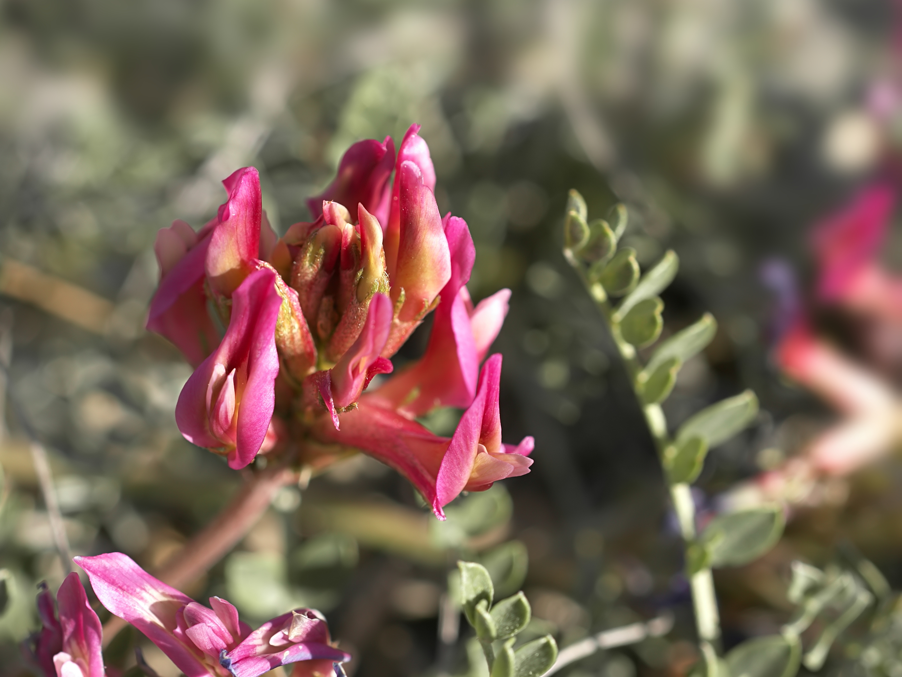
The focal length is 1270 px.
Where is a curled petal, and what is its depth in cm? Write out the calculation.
Pixel: (246, 382)
Edge pixels: (216, 447), (266, 268)
Size in pixels = √((266 - 216)² + (447 - 268)²) = 186 px
Actual size ≈ 1.7 cm
Distance = focal length · actual size / size in pixels = 1270 · 1.7 / 186 = 11.6 cm
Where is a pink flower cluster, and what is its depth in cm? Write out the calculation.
Pixel: (339, 326)
Edge pixels: (161, 231), (531, 439)
Size in pixels = √((531 - 161)² + (439 - 231)²) = 424 px
Actual size ≈ 4.0 cm
Distance = focal length · actual size / size in pixels = 1270 · 4.0 / 424 = 12.0 cm
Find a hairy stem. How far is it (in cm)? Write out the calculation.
Pixel: (662, 445)
Edge pixels: (565, 250), (719, 637)
Size in pixels = √((719 - 565)² + (637 - 250)²) = 417 px
Actual size ≈ 4.5 cm
Distance = focal length · actual size / size in pixels = 1270 · 4.5 / 417 = 13.7 cm
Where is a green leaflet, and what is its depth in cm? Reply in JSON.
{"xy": [742, 535], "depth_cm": 13.9}
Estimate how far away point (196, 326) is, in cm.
12.8
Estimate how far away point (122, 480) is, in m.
0.184
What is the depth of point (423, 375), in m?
0.130
